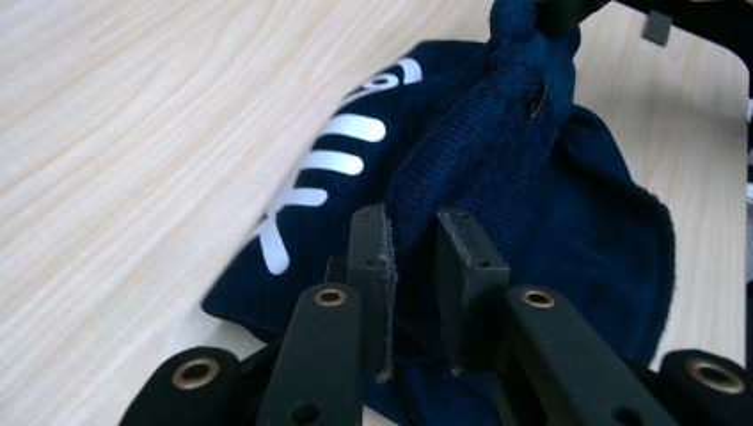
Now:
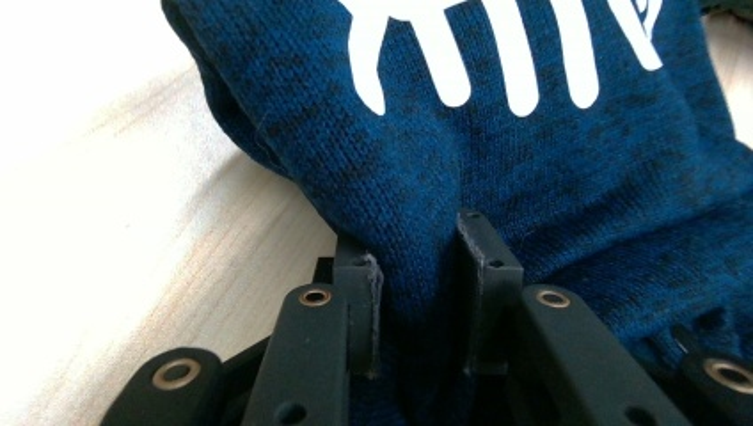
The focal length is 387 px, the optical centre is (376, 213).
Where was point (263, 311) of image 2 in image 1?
hidden
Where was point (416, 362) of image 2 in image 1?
[407, 386]
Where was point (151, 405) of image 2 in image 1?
on the gripper
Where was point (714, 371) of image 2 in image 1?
on the gripper
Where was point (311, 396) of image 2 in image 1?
on the gripper
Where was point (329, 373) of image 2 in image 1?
on the gripper
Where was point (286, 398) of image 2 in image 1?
on the gripper
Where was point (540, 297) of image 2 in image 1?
on the gripper
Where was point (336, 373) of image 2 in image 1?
on the gripper
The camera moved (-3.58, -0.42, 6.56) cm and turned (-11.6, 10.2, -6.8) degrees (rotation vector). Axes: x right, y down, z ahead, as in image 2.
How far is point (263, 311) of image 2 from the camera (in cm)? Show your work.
Match in image 1: hidden, so can't triangulate
Estimated depth: about 10.8 cm
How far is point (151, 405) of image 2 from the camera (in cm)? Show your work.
Match in image 1: it moves with the camera, so can't triangulate
Estimated depth: about 5.1 cm
